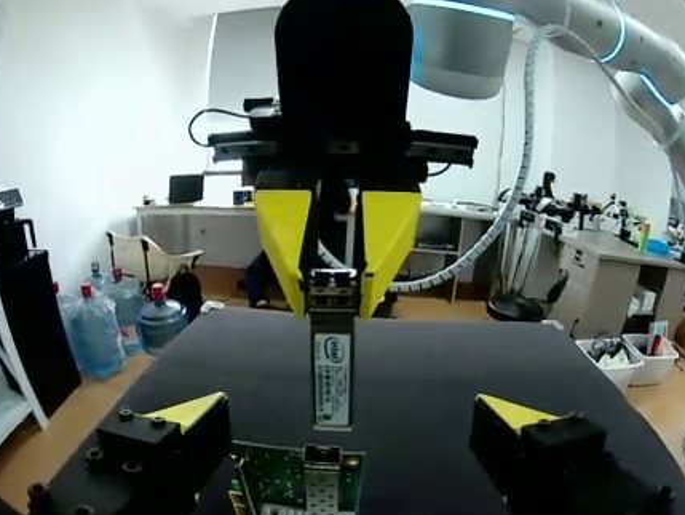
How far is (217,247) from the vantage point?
3.133m

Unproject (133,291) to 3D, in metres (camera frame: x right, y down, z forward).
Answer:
(-1.175, 0.177, 1.619)

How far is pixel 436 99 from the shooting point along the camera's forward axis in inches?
100.66

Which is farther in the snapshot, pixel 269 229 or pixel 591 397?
pixel 591 397

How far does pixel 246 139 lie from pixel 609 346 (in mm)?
2112

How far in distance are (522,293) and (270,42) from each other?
116.91 inches

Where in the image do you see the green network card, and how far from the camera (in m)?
[302,501], 0.132 m

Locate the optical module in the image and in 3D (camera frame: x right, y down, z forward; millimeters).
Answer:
(332, 365), at (-3, 37, 112)

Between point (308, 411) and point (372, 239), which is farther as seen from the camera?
point (308, 411)

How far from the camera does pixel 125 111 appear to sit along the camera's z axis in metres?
2.033

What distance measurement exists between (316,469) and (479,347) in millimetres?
445

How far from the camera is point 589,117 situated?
2287 mm

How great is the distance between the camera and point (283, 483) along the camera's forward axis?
0.431ft

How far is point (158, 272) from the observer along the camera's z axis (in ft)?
5.968

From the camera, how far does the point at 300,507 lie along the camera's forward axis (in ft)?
0.435

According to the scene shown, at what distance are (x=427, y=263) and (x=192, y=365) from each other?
256.9cm

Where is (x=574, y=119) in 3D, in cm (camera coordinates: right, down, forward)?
(207.5, -128.8, 232.6)

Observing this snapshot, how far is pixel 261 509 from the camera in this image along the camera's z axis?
13.3 centimetres
